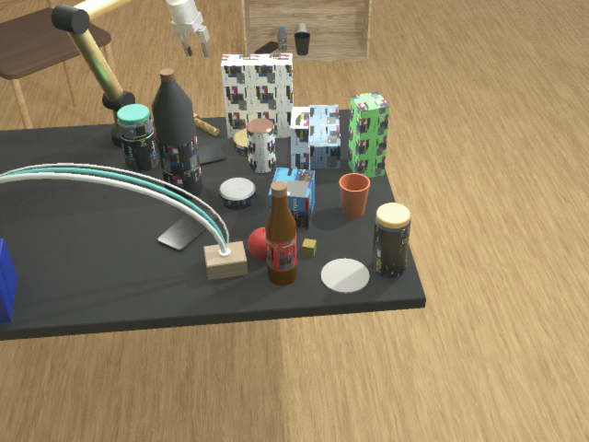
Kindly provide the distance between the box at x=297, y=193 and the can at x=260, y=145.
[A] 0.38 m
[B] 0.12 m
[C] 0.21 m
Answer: C
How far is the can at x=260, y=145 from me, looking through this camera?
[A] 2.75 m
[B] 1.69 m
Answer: B
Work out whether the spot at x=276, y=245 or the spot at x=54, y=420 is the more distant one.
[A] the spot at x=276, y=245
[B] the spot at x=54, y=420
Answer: B
